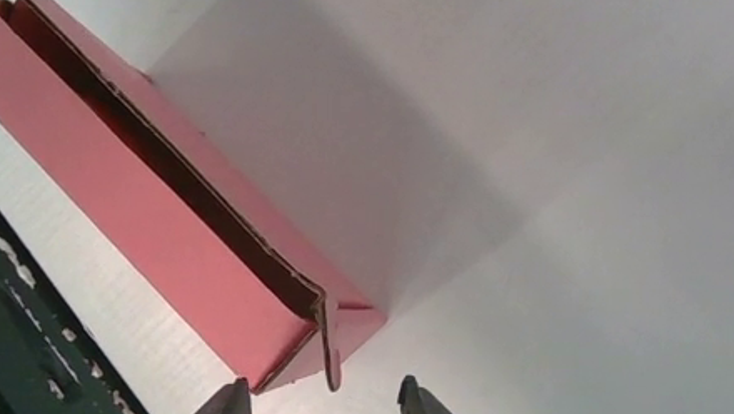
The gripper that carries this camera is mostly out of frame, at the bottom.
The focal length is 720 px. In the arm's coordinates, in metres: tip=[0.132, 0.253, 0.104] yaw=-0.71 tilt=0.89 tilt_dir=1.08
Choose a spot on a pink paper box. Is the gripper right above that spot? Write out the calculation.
Pink paper box: at (282, 316)
Where the gripper would land: (400, 357)
Offset right in the picture ≈ -0.016 m
Offset up in the picture ≈ 0.017 m
Picture right, in the arm's axes = (cos(yaw), sin(yaw)) = (cos(-0.71), sin(-0.71)) = (0.758, -0.652)
Picture up, in the arm's axes = (-sin(yaw), cos(yaw)) = (0.652, 0.758)
Move = offset right * picture right + offset up * picture up = -0.016 * (0.758, -0.652) + 0.017 * (0.652, 0.758) = (-0.001, 0.023) m
Target = tip + move = (0.132, 0.253) + (-0.001, 0.023) = (0.131, 0.276) m
Distance to move = sqrt((-0.001)^2 + 0.023^2) = 0.023 m
Lined up (within 0.02 m)? 0.023 >= 0.02, so no
